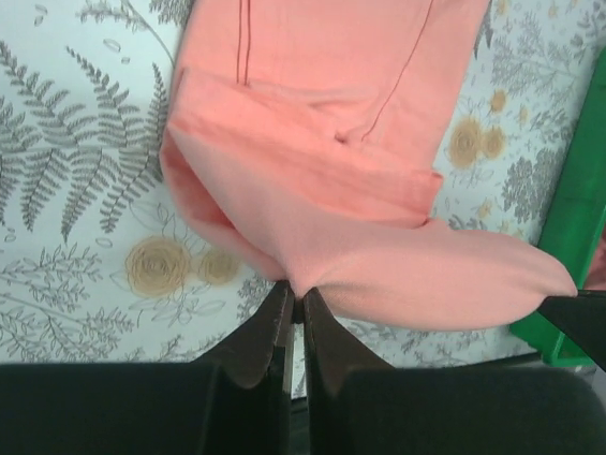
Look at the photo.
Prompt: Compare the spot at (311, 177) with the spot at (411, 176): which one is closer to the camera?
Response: the spot at (311, 177)

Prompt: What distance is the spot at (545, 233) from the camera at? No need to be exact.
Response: 0.49 m

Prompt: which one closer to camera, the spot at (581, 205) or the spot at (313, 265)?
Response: the spot at (313, 265)

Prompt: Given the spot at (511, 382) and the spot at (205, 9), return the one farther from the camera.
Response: the spot at (205, 9)

